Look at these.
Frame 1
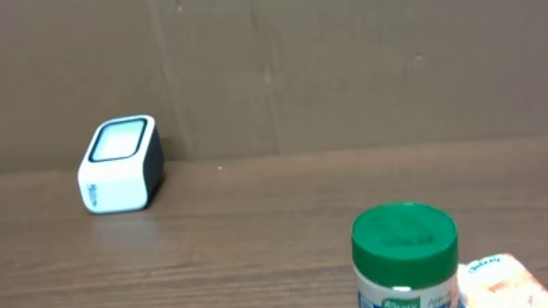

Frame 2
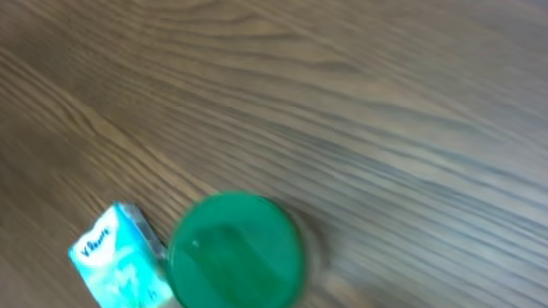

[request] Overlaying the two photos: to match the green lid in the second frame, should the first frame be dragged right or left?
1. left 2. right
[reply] 1. left
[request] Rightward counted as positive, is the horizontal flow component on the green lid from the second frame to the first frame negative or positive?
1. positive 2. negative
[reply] 1. positive
